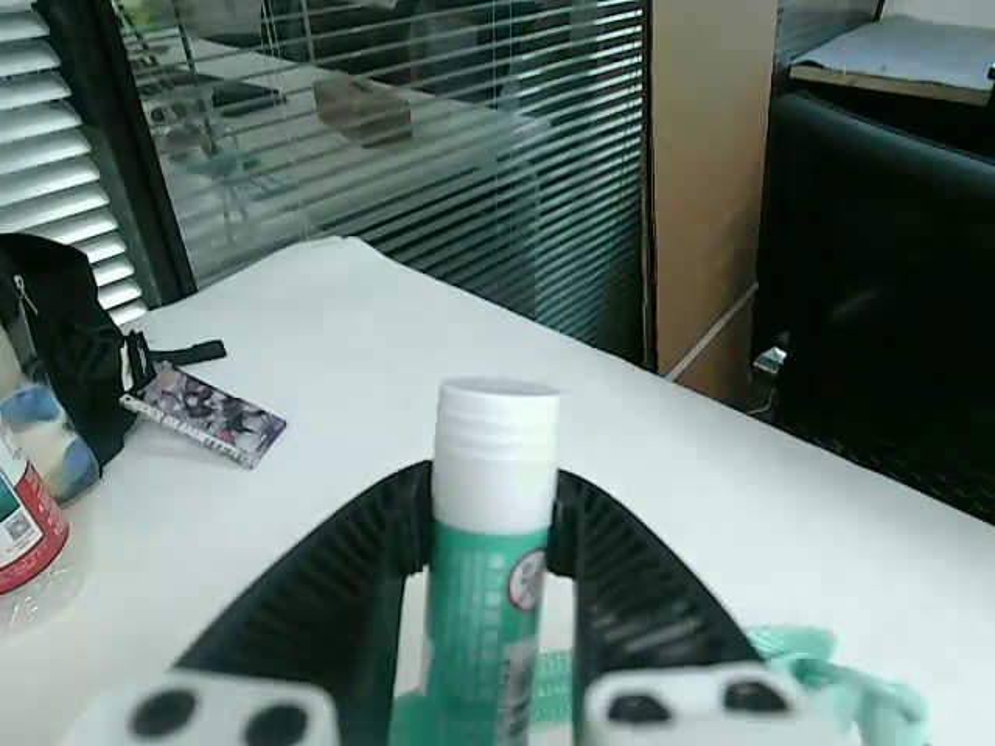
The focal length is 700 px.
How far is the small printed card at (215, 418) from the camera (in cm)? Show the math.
Real size ~ 9.3 cm
Opposite edges: (146, 385), (269, 445)
Size in pixels = sqrt((269 - 146)**2 + (445 - 385)**2) = 137 px
Depth = focal length * real size / size in pixels = 700 * 9.3 / 137 = 47.5 cm
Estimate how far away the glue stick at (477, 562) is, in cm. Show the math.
Real size ~ 2.1 cm
Opposite edges: (430, 558), (545, 568)
Size in pixels = sqrt((545 - 430)**2 + (568 - 558)**2) = 115 px
Depth = focal length * real size / size in pixels = 700 * 2.1 / 115 = 12.8 cm
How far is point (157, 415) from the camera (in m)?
0.485
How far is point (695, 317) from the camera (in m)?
1.505
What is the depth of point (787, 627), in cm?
40.5
